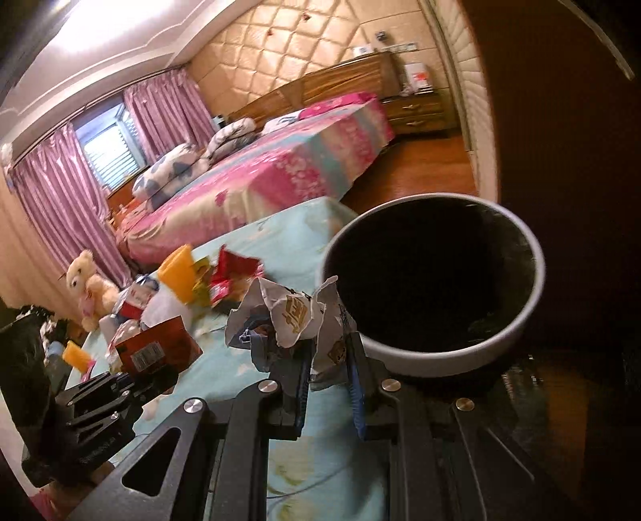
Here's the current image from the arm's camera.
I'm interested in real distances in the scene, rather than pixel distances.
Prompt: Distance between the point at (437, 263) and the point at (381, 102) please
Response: 2.02 metres.

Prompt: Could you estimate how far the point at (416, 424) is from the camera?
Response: 0.06 metres.

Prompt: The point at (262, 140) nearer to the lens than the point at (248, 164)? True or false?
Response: False.

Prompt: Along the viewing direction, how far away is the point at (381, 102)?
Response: 1.64 metres.

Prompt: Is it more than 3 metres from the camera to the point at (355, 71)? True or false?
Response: False.

